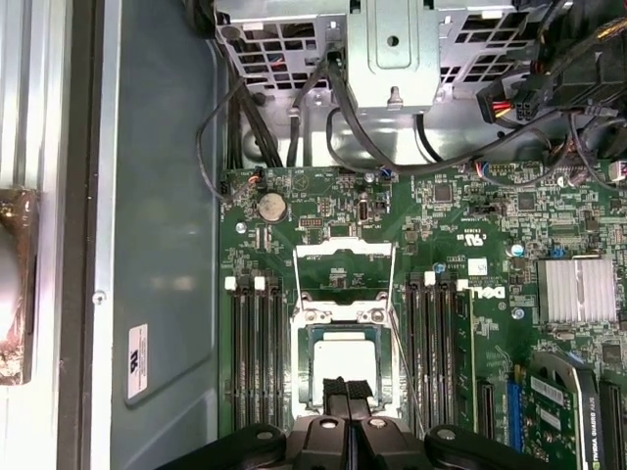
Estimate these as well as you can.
How far from the camera would you say the cpu at pixel (344, 352) is in cm? Reply in plain English.

From the viewpoint of this photo, the cpu at pixel (344, 352) is 26.6 cm away.

quick q: the spot at pixel (139, 281) farther from cam than the spot at pixel (347, 181)?

Nope

What's the spatial distance between the cpu at pixel (344, 352) and the spot at pixel (595, 32) in cm? Reply in plain English.

The distance of the cpu at pixel (344, 352) from the spot at pixel (595, 32) is about 23.0 cm.

How distant is the spot at pixel (167, 191) from the black graphics card at pixel (579, 422) in cm? Reply in plain English.

The straight-line distance between the black graphics card at pixel (579, 422) and the spot at pixel (167, 191) is 24.4 cm.

